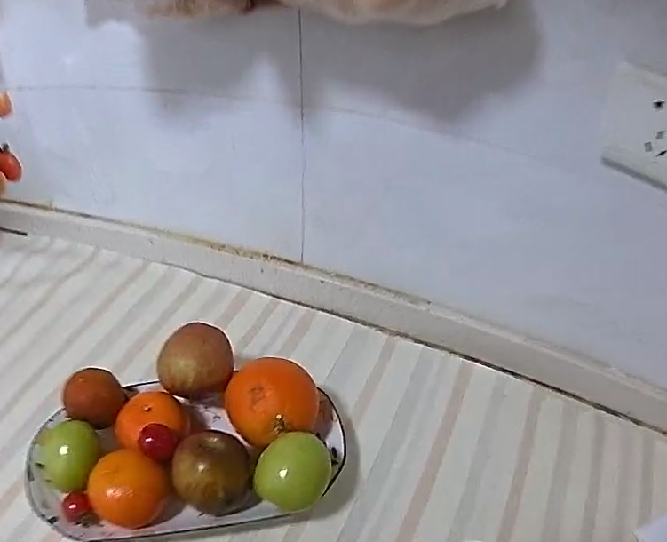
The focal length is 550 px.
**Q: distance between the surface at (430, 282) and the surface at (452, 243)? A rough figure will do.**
My estimate is 6 cm.

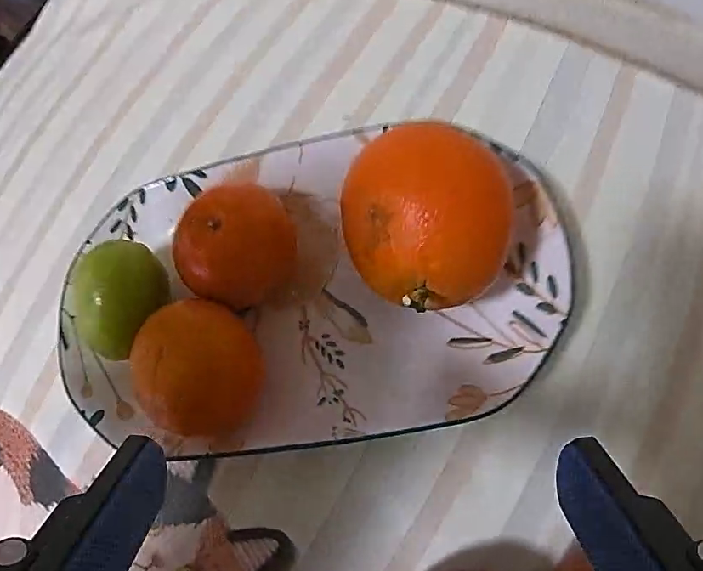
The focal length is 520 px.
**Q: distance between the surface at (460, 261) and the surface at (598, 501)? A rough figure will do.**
My estimate is 12 cm.

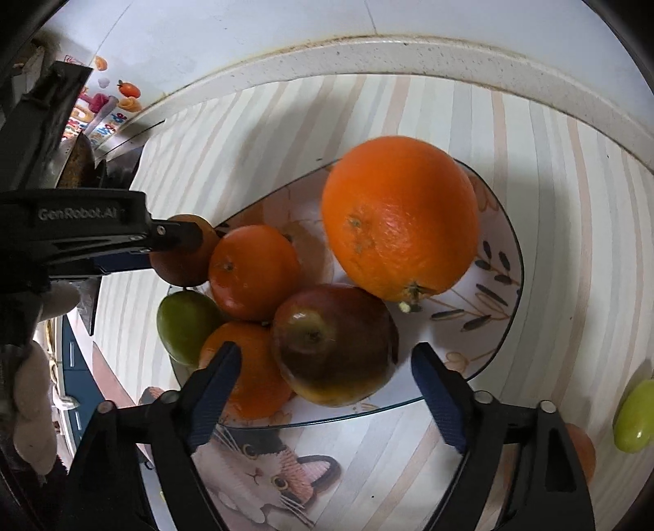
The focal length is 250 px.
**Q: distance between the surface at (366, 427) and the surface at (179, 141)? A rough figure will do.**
My estimate is 43 cm.

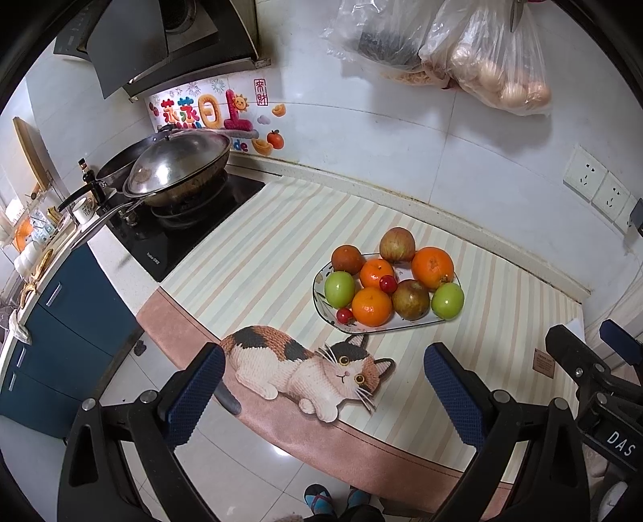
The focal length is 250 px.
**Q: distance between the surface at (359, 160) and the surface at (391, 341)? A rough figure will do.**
My estimate is 42 cm.

